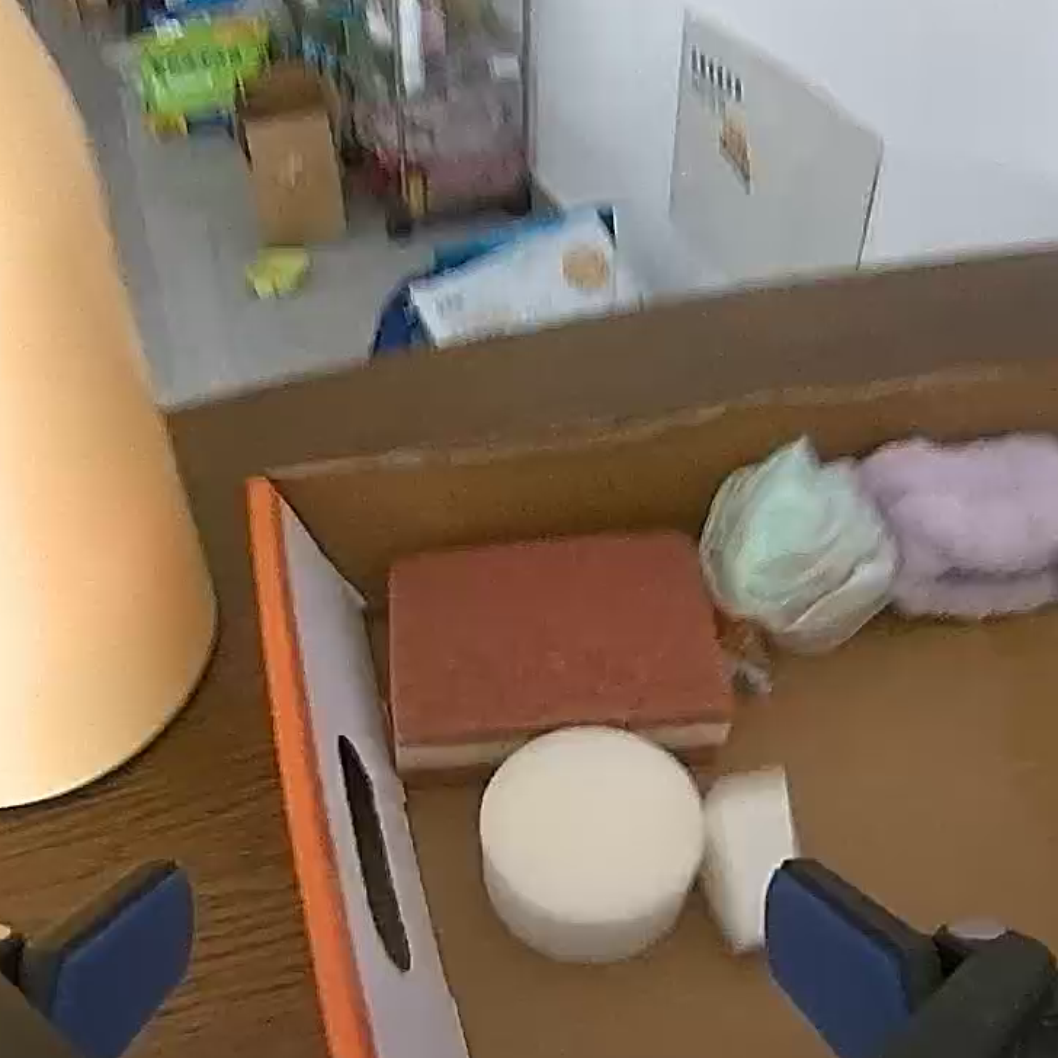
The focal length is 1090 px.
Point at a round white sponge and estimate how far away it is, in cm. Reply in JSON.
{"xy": [587, 858], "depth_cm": 27.6}
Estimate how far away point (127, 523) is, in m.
0.293
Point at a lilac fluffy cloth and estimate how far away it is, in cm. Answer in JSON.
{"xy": [986, 507], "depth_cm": 34.3}
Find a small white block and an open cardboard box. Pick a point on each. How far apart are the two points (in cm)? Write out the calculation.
Small white block: pixel (744, 843), depth ≈ 27.5 cm
Open cardboard box: pixel (332, 800), depth ≈ 25.5 cm
Difference in the image plane ≈ 10.6 cm
Depth difference = 27.5 − 25.5 = 2.0 cm
Total distance = √(difference in the image plane² + depth difference²) = √(10.6² + 2.0²) = 10.8 cm
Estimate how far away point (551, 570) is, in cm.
33.9
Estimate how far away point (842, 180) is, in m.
1.089
